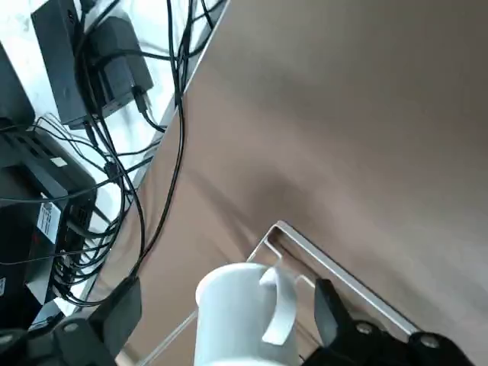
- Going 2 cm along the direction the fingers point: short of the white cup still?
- yes
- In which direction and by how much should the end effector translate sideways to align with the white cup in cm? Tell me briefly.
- About 0.9 cm to the right.
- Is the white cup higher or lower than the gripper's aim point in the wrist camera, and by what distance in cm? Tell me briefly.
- A correction of 2.8 cm down.
